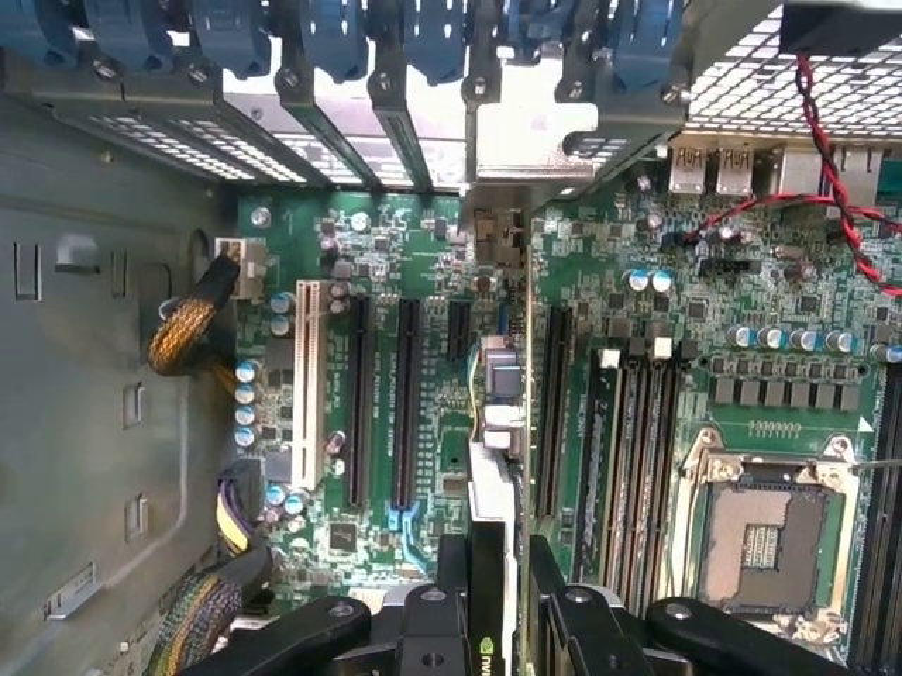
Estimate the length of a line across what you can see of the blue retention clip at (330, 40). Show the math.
Actual size ≈ 1.2 cm
Edges: (305, 43), (365, 38)
Size in pixels = √((365 - 305)² + (43 - 38)²) = 60 px
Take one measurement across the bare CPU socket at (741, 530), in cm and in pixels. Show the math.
Actual size ≈ 7.7 cm
Edges: (677, 524), (852, 542)
Size in pixels = √((852 - 677)² + (542 - 524)²) = 176 px
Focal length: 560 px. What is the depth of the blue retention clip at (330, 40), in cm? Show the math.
Distance from the camera = focal length × actual size / size in pixels = 560 × 1.2 / 60 = 11.2 cm
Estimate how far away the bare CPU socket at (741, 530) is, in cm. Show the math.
Distance from the camera = focal length × actual size / size in pixels = 560 × 7.7 / 176 = 24.5 cm
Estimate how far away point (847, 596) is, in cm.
24.0
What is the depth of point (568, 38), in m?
0.115
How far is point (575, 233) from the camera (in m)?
0.227
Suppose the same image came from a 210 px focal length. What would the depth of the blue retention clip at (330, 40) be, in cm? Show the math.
Distance from the camera = focal length × actual size / size in pixels = 210 × 1.2 / 60 = 4.2 cm
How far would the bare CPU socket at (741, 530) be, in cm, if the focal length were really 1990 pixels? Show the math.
Distance from the camera = focal length × actual size / size in pixels = 1990 × 7.7 / 176 = 87.1 cm
